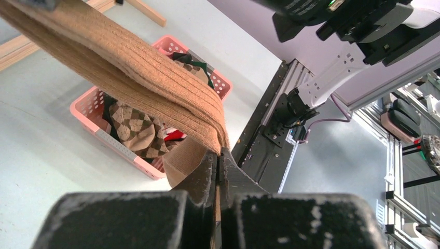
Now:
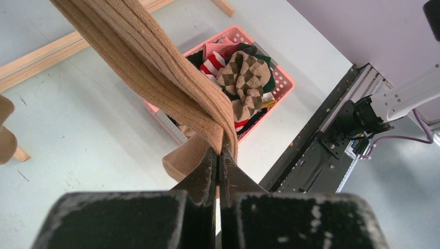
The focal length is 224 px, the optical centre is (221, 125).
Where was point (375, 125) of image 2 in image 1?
[304, 112]
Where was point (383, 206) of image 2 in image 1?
[323, 181]
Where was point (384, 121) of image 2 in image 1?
[310, 107]
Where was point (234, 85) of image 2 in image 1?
hidden
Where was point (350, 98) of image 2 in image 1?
[284, 91]
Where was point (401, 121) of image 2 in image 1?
[326, 106]
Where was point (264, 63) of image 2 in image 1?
[200, 69]
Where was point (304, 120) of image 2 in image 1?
[246, 116]
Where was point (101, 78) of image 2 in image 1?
[26, 103]
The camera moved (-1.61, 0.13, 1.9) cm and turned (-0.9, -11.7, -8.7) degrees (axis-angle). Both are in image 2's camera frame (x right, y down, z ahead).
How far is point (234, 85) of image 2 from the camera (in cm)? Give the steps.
In image 1: hidden, so can't triangulate
Depth ≈ 44.8 cm
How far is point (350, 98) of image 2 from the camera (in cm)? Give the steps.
In image 1: (284, 91)
Lens distortion: small
With the camera's turn undone = (284, 91) rotated by (0.9, 11.7, 8.7) degrees = (343, 99)
Disparity in x = 343 − 350 = -7 px, too small to triangulate
Depth ≈ 67.8 cm
